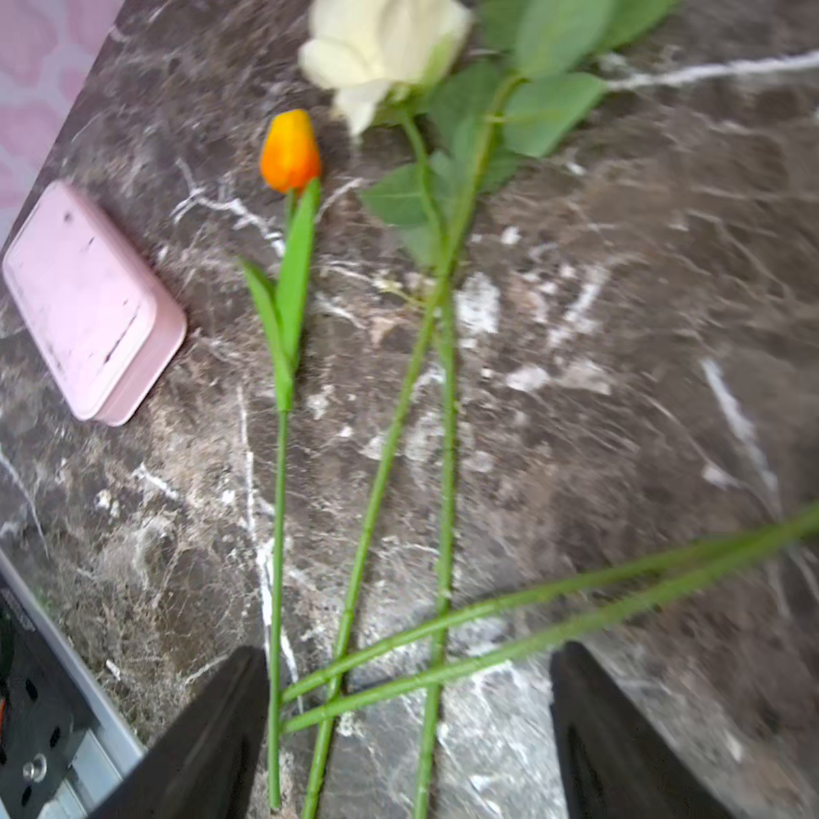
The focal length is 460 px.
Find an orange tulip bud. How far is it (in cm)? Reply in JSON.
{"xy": [290, 157], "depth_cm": 26.3}
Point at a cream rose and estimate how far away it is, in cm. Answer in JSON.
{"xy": [376, 46], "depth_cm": 23.2}
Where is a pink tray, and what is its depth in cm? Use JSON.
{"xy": [103, 317], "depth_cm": 29.8}
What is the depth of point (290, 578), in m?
0.24
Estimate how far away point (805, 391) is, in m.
0.17
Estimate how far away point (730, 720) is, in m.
0.16
